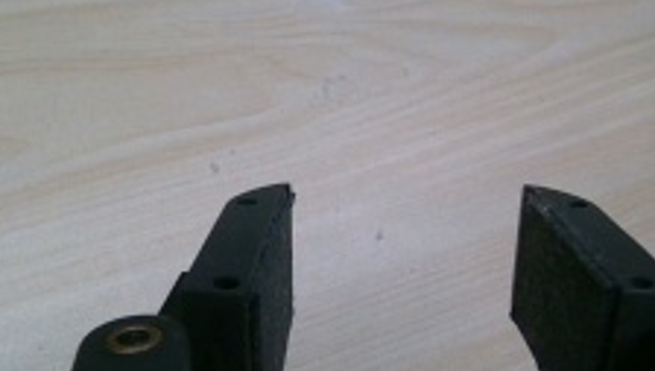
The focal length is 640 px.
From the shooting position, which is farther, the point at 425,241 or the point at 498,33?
the point at 498,33

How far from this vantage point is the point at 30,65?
205mm

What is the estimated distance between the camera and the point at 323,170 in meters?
0.200

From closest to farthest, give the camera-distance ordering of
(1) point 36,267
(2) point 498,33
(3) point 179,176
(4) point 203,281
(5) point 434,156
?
(4) point 203,281, (1) point 36,267, (3) point 179,176, (5) point 434,156, (2) point 498,33

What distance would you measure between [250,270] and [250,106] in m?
0.132

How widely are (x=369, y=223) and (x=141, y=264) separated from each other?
0.217ft

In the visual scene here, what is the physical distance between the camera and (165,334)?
7.5 centimetres

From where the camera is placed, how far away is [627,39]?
0.868 feet

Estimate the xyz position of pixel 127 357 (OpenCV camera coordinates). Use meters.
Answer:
(-0.022, 0.019, 0.071)

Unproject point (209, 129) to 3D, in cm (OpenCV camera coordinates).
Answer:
(-3.6, -1.7, 20.2)

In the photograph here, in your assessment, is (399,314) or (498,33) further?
(498,33)

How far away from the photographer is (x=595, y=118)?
234 mm

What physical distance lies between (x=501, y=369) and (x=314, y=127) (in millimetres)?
95

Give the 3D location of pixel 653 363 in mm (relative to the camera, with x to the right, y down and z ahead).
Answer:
(42, 23, 77)

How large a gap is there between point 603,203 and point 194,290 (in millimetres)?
172

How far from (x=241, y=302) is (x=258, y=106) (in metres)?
0.138

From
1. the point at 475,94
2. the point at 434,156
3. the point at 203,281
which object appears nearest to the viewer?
the point at 203,281

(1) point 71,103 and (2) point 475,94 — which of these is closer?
(1) point 71,103

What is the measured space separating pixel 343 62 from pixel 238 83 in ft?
0.127

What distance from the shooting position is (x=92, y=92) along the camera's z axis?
7.99 inches

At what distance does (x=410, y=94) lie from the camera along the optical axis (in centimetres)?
22.5

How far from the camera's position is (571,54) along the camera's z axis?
0.252 meters

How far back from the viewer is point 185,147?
197mm
